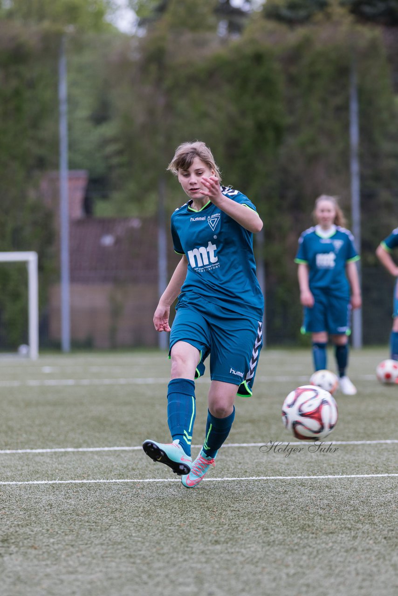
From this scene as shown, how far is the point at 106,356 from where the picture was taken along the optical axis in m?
32.6

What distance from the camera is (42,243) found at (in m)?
36.9

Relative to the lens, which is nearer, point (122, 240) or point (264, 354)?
point (264, 354)

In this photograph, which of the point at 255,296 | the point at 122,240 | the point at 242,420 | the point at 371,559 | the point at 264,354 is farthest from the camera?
the point at 122,240

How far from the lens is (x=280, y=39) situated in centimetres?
3781

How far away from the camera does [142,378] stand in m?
21.4

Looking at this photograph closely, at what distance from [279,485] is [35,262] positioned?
26771 mm

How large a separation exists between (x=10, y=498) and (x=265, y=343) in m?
29.4

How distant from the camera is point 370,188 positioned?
37.8m

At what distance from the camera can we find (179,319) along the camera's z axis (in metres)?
8.11

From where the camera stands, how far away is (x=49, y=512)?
7051mm

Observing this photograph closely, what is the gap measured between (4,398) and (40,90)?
21330mm

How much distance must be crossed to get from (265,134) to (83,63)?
4.69 m

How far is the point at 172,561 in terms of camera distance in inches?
217

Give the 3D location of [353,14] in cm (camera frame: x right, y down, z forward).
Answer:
(468, -860, 4791)

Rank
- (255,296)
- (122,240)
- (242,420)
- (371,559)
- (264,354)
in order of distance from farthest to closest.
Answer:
(122,240)
(264,354)
(242,420)
(255,296)
(371,559)

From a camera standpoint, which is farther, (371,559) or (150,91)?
(150,91)

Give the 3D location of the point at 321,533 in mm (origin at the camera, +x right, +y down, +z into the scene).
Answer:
(486, 934, 6266)

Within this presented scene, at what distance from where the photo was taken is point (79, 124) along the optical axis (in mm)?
37781

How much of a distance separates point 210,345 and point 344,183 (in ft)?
96.7

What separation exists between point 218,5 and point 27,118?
24887 millimetres

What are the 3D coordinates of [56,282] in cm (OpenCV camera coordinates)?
(-331, -35, 3675)

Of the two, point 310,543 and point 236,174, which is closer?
point 310,543
